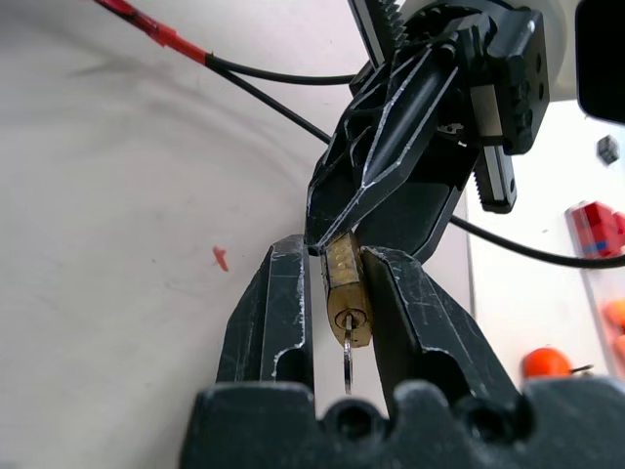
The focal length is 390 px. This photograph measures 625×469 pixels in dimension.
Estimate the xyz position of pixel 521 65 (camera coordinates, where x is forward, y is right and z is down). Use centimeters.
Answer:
(10.0, 5.6, -4.4)

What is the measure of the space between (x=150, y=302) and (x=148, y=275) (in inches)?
0.54

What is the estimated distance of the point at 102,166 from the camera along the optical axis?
0.199 m

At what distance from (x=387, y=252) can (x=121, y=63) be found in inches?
8.35

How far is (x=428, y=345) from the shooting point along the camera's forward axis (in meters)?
0.063

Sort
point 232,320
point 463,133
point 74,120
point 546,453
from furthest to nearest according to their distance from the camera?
point 74,120 > point 463,133 > point 232,320 > point 546,453

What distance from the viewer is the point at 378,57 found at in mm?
122

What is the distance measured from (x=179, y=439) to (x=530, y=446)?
171 mm

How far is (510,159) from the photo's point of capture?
14.9cm

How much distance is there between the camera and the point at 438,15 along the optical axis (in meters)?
0.119

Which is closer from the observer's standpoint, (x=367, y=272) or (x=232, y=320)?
(x=232, y=320)

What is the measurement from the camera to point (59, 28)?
21.1cm

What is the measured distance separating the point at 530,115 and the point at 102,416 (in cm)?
19.5

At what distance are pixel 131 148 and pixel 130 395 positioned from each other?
12.7 centimetres

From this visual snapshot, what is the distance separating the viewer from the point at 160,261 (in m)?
0.198

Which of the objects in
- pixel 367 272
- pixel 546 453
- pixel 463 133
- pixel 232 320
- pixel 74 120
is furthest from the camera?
pixel 74 120

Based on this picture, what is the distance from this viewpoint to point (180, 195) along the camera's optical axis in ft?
0.712

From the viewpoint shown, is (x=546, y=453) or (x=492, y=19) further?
(x=492, y=19)

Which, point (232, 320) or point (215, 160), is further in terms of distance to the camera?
point (215, 160)

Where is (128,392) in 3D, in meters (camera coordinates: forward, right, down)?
(0.170, -0.080, 0.070)

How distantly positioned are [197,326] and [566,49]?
0.618 feet

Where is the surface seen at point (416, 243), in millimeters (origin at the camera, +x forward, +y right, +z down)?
(129, 36, 3)

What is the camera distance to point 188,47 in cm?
21.5
